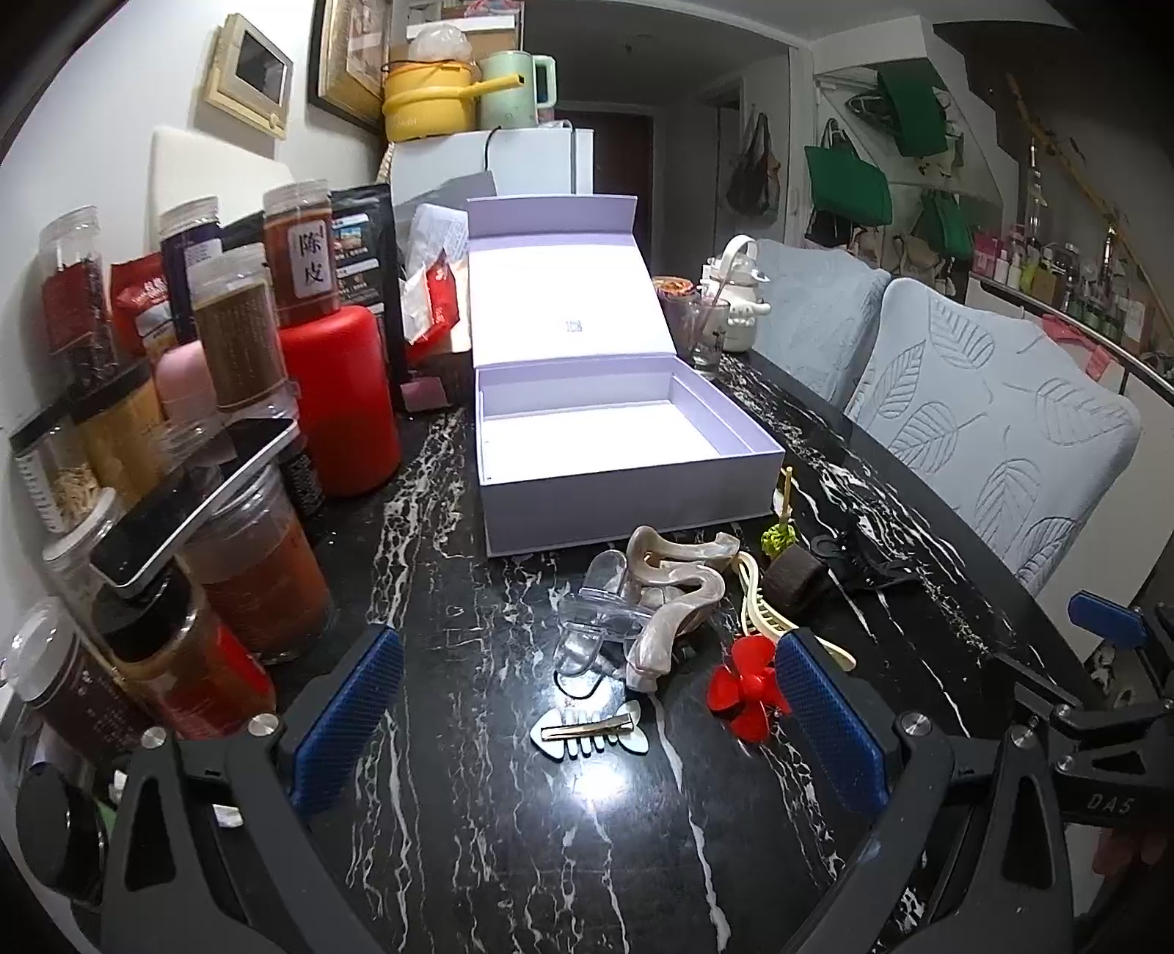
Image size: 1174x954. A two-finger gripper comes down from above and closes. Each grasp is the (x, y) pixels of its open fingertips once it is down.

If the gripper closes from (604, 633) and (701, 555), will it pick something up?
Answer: No

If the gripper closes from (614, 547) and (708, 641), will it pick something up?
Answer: Yes

